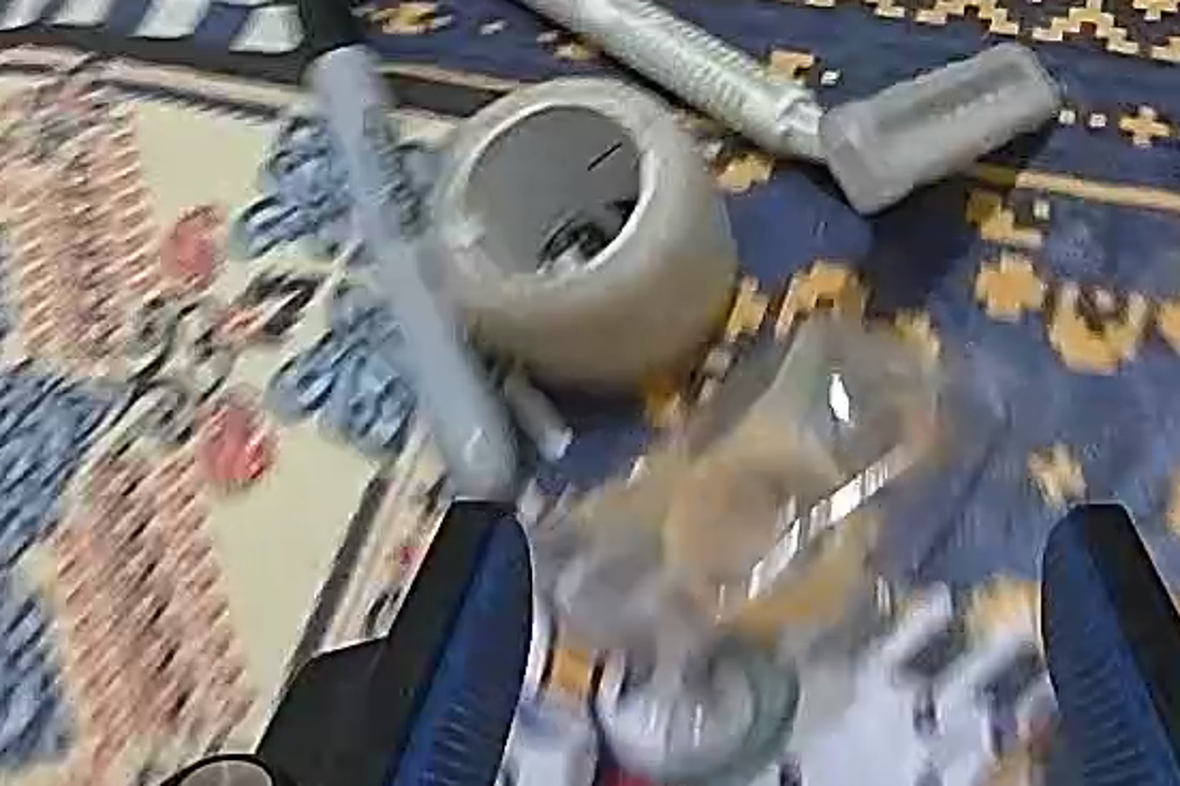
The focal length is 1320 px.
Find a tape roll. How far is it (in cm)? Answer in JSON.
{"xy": [578, 225], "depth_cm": 16.9}
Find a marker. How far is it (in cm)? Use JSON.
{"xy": [471, 428], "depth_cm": 17.0}
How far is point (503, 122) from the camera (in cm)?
17.3
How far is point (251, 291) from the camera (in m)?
0.201
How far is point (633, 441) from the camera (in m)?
0.172
